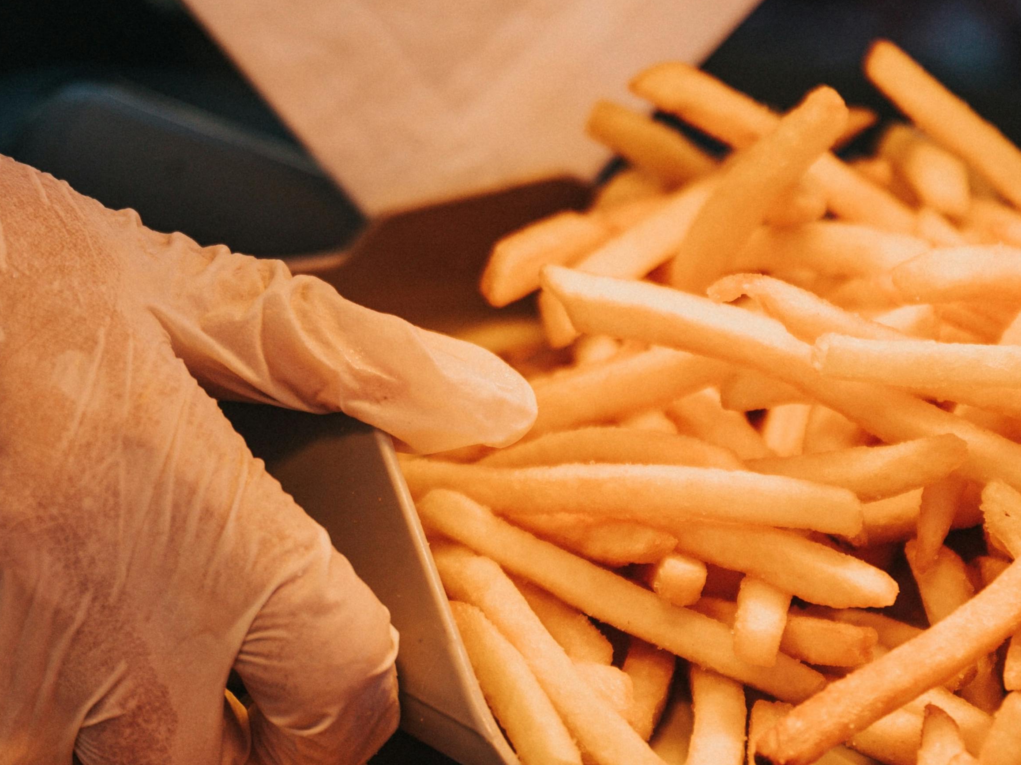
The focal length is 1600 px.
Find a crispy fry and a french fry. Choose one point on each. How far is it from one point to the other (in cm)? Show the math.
Crispy fry: pixel (646, 494), depth ≈ 25.4 cm
French fry: pixel (793, 363), depth ≈ 26.2 cm
Offset across the image ≈ 3.2 cm
Depth offset = 26.2 − 25.4 = 0.8 cm
Straight-line distance = √(offset across the image² + depth offset²) = √(3.2² + 0.8²) = 3.3 cm
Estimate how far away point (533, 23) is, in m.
0.350
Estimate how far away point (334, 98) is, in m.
0.348
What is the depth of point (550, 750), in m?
0.242
